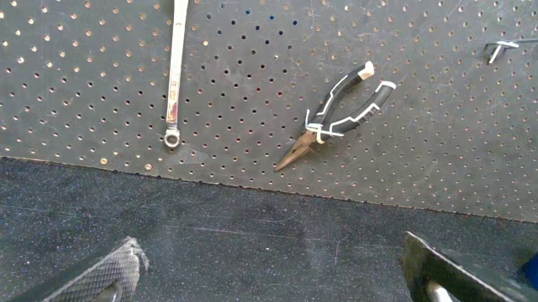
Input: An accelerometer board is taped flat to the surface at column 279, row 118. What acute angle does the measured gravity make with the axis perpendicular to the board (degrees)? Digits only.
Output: 80
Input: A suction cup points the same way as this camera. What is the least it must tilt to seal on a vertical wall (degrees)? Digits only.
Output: 30
